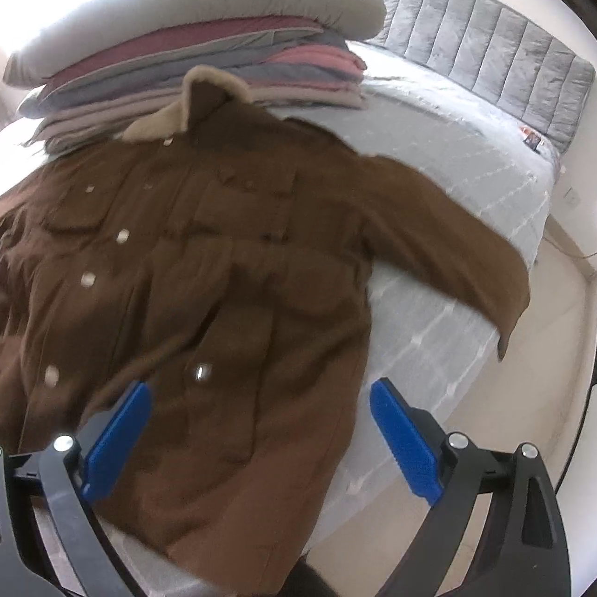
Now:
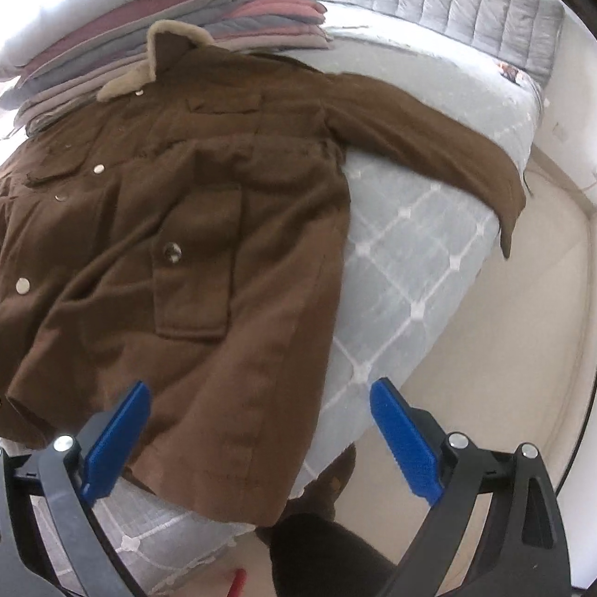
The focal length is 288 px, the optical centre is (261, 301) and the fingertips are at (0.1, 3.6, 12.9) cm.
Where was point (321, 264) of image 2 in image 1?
[340, 416]
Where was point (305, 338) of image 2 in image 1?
[319, 476]
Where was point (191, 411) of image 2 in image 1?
[222, 520]
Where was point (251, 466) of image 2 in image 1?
[268, 562]
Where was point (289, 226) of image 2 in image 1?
[314, 362]
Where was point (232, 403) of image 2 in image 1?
[257, 518]
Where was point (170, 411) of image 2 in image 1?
[203, 516]
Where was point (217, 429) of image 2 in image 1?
[243, 535]
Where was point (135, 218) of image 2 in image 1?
[167, 327]
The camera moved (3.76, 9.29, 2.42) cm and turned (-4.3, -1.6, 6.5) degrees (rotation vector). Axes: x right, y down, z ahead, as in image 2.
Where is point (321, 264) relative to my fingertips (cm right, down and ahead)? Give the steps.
Same point in image 1: (340, 416)
Lens distortion: too large to triangulate
Estimated depth ≈ 20.1 cm
Right of the camera ≈ 4.3 cm
Down from the camera ≈ -2.7 cm
Offset = (right, down, depth) − fingertips = (4.3, -2.7, 20.1) − (0.1, 3.6, 12.9) = (4.2, -6.3, 7.2) cm
Would the fingertips close on that exact spot? no
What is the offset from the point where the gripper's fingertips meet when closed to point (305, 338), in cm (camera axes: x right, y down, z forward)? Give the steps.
Same point in image 1: (319, 476)
Lens distortion: too large to triangulate
Estimated depth ≈ 18.1 cm
Right of the camera ≈ 2.9 cm
Down from the camera ≈ 2.4 cm
Offset = (right, down, depth) − fingertips = (2.9, 2.4, 18.1) − (0.1, 3.6, 12.9) = (2.8, -1.2, 5.2) cm
Would the fingertips close on that exact spot? no
